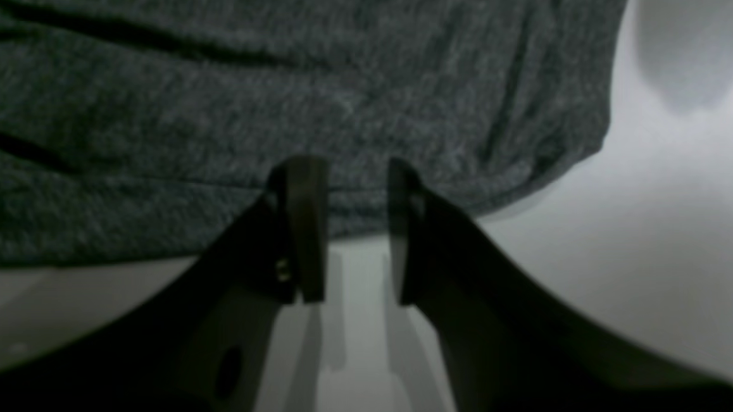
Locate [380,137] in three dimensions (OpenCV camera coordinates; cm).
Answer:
(0.6, -3.0, 15.3)

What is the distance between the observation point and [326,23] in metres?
0.158

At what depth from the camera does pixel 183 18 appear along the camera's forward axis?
15.0 centimetres

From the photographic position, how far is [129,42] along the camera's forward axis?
0.488 feet

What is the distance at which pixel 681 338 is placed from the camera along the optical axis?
17.6cm

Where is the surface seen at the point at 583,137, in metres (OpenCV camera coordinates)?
(0.097, -0.031, 0.159)

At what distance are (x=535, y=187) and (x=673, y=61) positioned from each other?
10.3 cm

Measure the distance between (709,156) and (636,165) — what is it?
42 millimetres

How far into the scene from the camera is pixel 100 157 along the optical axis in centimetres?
14.1

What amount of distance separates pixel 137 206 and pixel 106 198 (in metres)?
0.013

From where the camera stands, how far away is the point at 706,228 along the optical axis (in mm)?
179

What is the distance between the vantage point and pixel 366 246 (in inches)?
6.17

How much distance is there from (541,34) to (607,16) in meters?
0.034

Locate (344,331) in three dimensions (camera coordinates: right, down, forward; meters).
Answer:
(-0.010, 0.056, 0.155)

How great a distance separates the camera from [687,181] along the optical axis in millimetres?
178

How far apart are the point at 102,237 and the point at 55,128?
0.047 meters

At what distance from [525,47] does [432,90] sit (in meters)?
0.050

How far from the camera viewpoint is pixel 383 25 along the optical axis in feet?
0.526
